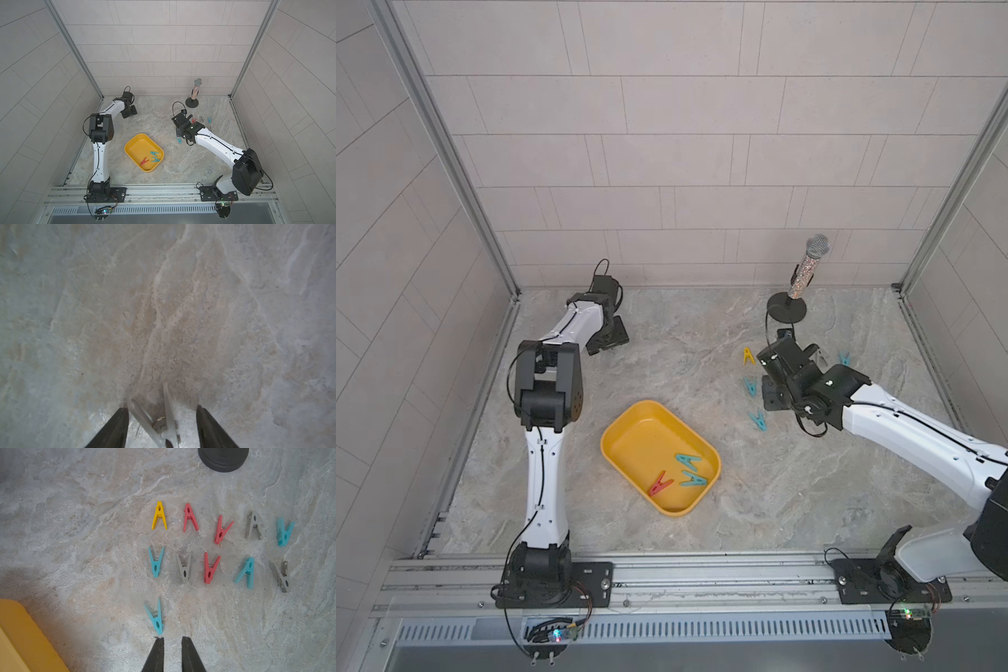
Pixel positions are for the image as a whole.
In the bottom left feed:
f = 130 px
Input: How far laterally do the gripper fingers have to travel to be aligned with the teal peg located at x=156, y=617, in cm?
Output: Roughly 3.0 centimetres to the left for the teal peg located at x=156, y=617.
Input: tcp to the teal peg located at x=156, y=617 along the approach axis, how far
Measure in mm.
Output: The teal peg located at x=156, y=617 is 108 millimetres ahead.
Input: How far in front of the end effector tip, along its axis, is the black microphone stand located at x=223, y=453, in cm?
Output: Roughly 29.8 centimetres.
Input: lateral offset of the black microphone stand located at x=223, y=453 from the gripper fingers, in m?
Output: I'd say 0.106 metres to the right.
